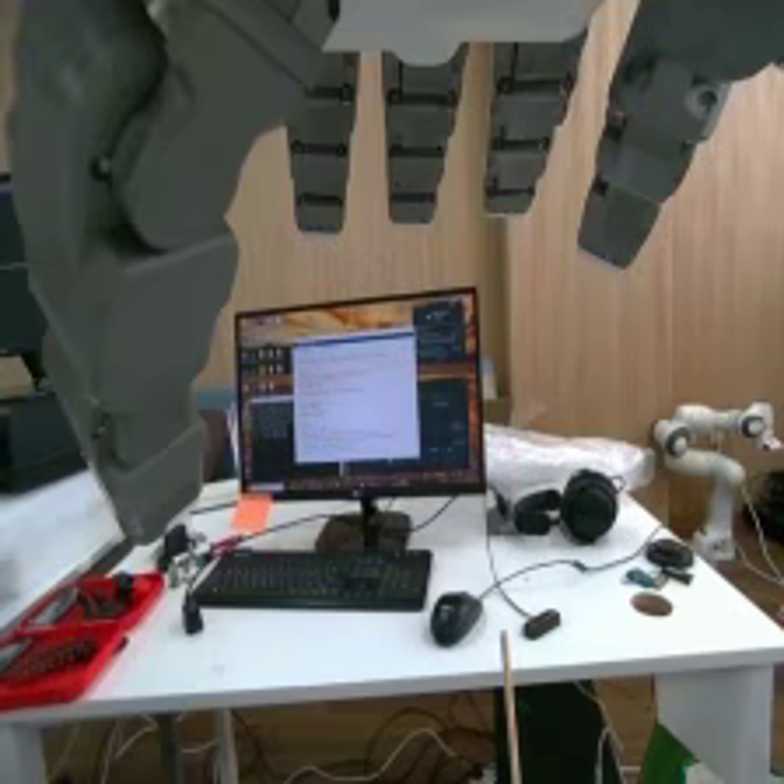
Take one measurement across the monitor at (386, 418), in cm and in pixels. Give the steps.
True size ≈ 52.5 cm
Opposite edges: (238, 425), (480, 415)
Size in the image = √((480 - 238)² + (425 - 415)²) = 242 px
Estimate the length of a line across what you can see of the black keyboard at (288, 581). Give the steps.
True size ≈ 43.0 cm
Opposite edges: (204, 581), (428, 581)
Size in the image = 428 - 204 = 224 px
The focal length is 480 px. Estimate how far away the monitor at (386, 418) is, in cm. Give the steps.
Depth = focal length × true size / size in the image = 480 × 52.5 / 242 = 104.1 cm
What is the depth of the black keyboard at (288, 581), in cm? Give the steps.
Depth = focal length × true size / size in the image = 480 × 43.0 / 224 = 92.1 cm
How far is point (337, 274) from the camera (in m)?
2.612
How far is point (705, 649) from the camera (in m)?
0.655
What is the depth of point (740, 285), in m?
2.401
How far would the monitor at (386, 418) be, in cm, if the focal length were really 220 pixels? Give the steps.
Depth = focal length × true size / size in the image = 220 × 52.5 / 242 = 47.7 cm
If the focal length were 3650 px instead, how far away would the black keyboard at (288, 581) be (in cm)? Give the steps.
Depth = focal length × true size / size in the image = 3650 × 43.0 / 224 = 700.7 cm
